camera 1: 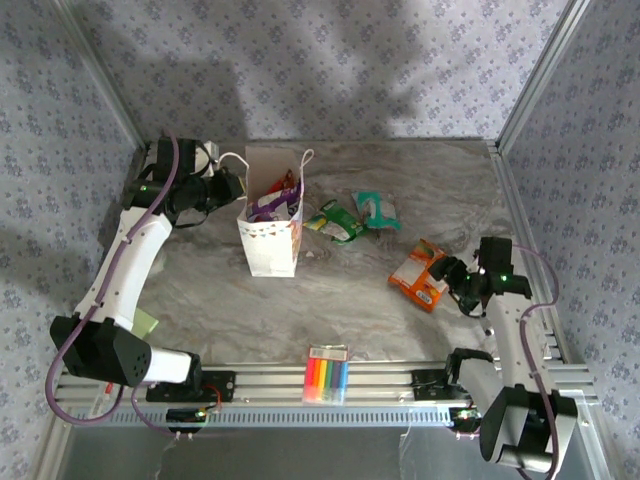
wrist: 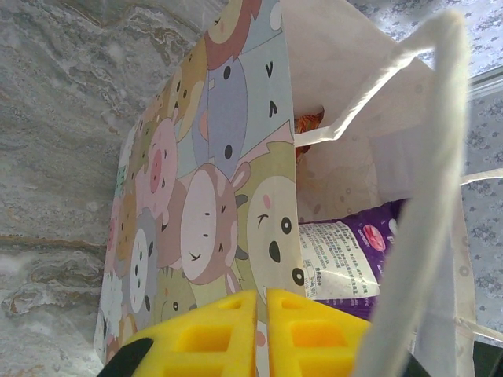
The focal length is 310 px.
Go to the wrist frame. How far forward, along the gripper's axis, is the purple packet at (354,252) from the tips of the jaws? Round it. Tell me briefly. About 6 cm along the axis.
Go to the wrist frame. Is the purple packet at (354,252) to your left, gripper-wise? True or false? false
